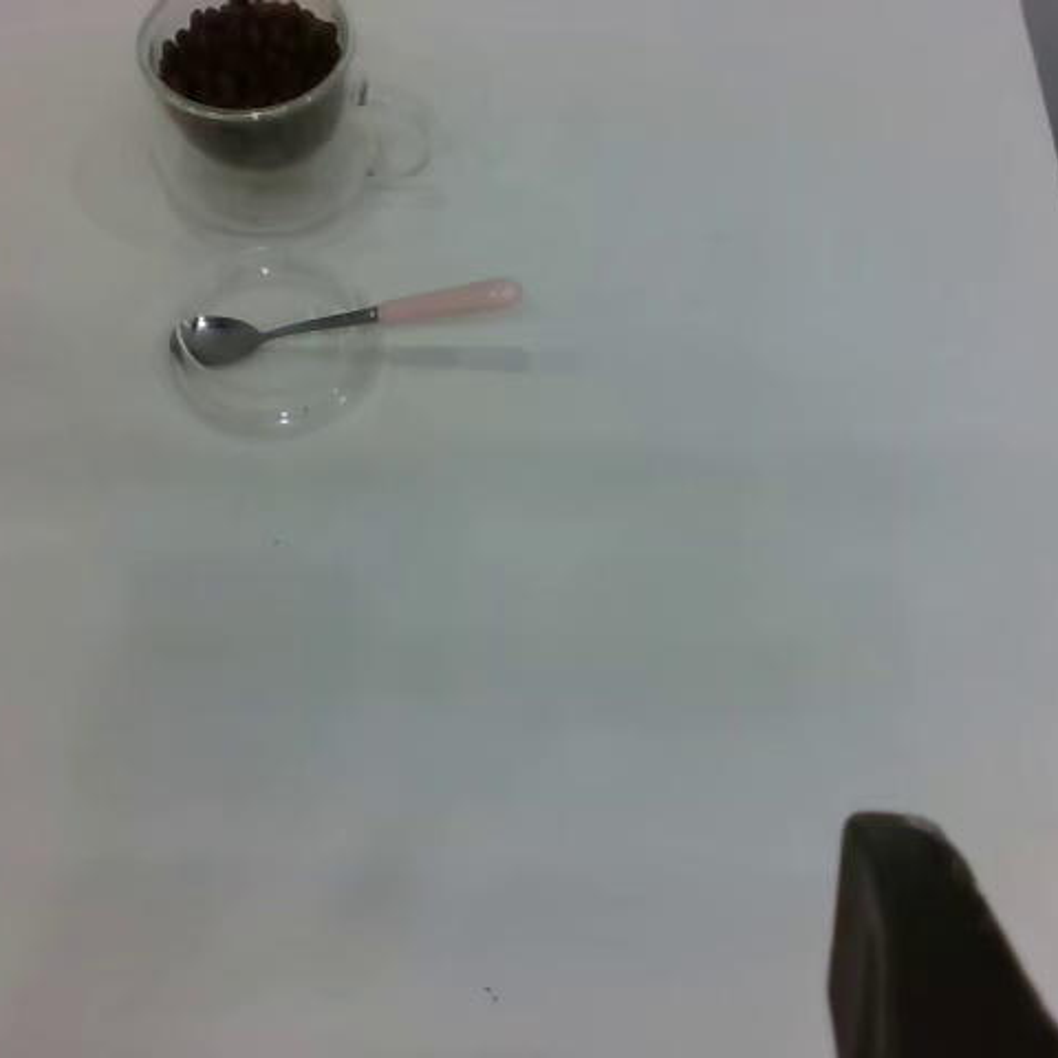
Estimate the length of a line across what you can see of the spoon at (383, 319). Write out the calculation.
Actual span ≈ 14.1 cm
Edges: (184, 344), (516, 303)
Span in the image = √((516 - 184)² + (344 - 303)²) = 335 px
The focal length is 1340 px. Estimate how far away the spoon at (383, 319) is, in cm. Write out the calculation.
Distance = focal length × actual span / span in the image = 1340 × 14.1 / 335 = 56.4 cm
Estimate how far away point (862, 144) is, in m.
0.628
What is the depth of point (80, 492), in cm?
53.6
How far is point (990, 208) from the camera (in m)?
0.610
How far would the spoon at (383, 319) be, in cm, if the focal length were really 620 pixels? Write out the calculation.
Distance = focal length × actual span / span in the image = 620 × 14.1 / 335 = 26.1 cm
